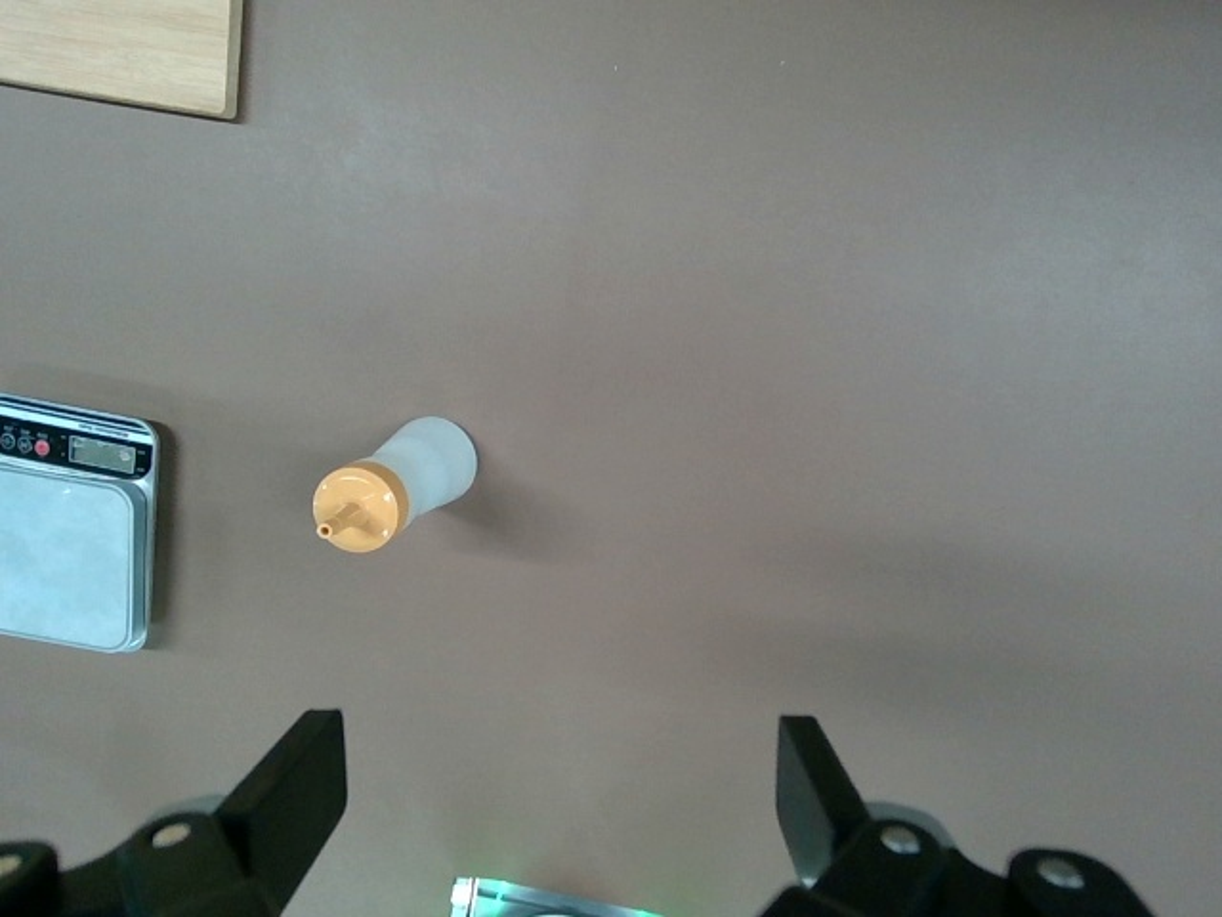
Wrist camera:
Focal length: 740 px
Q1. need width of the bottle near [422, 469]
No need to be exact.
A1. 5 cm.

